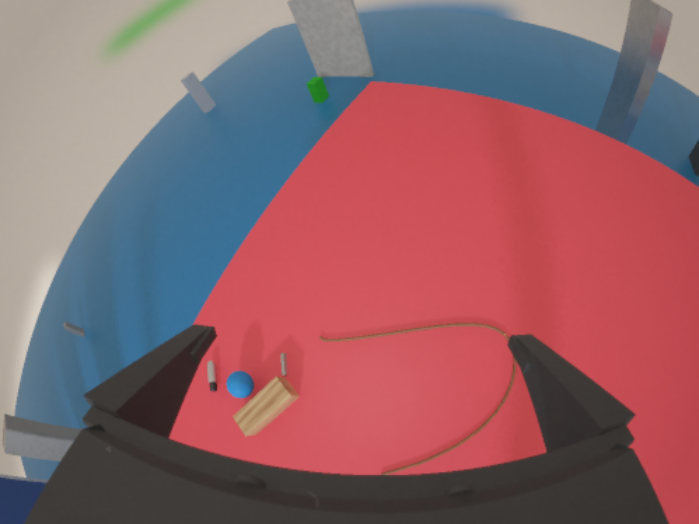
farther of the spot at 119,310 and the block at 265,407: The spot at 119,310
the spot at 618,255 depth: 29.6 cm
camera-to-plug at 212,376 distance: 37.4 cm
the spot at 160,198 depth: 212.2 cm
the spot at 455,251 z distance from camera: 37.8 cm
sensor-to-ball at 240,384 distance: 33.4 cm
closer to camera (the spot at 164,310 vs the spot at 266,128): The spot at 164,310
